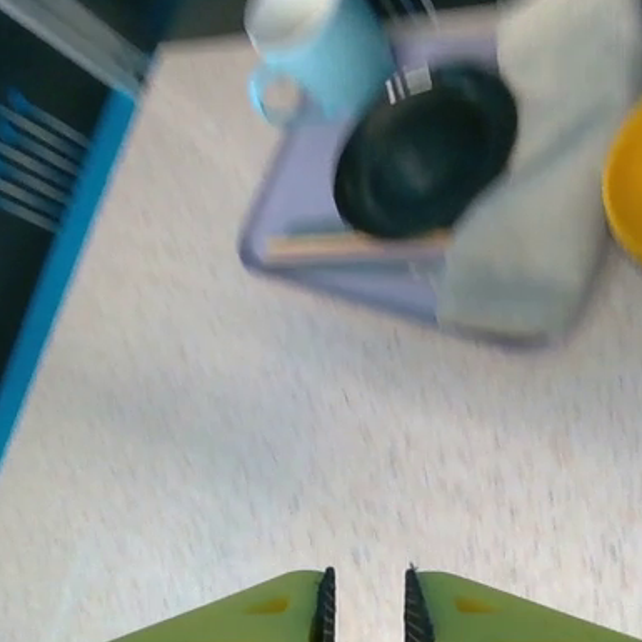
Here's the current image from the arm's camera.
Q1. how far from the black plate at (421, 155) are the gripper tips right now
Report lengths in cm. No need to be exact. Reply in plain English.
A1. The gap is 44 cm.

